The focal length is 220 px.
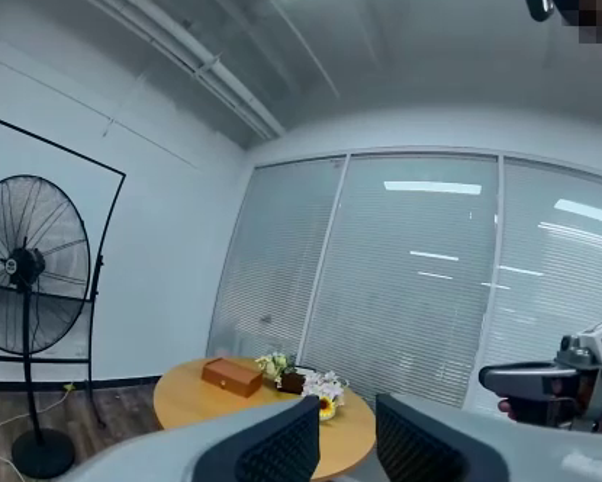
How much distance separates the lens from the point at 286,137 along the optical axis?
238.5cm

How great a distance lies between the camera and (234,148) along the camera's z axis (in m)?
2.56

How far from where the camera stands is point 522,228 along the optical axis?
90.0 centimetres

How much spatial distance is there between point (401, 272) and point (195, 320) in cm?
203.9

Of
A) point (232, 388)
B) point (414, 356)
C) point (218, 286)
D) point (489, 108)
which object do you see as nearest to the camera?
point (232, 388)

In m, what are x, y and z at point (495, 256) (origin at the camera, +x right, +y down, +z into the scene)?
(1.092, 0.036, 0.947)

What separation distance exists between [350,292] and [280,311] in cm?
60.5

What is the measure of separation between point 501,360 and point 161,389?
1649 millimetres

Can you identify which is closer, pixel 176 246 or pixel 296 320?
pixel 296 320

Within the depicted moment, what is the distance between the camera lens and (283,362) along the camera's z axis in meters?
0.98

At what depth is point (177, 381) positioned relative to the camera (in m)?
0.83

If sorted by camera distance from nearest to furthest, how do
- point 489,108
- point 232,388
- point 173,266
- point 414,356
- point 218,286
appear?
1. point 232,388
2. point 414,356
3. point 489,108
4. point 173,266
5. point 218,286

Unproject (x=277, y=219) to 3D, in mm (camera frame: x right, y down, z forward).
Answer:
(-208, -189, 2025)

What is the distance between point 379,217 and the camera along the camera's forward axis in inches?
57.64

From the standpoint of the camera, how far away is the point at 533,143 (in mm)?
991

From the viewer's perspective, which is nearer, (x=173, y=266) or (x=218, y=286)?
(x=173, y=266)

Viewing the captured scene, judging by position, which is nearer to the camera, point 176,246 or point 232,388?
point 232,388

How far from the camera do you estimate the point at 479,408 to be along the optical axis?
0.69 m

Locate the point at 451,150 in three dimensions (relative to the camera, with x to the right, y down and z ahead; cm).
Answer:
(100.2, -69.0, 129.5)

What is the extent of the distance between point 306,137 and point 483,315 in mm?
2159

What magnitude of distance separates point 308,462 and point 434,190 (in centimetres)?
157.5

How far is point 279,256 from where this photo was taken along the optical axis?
1.87 metres

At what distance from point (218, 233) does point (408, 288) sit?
2017 mm
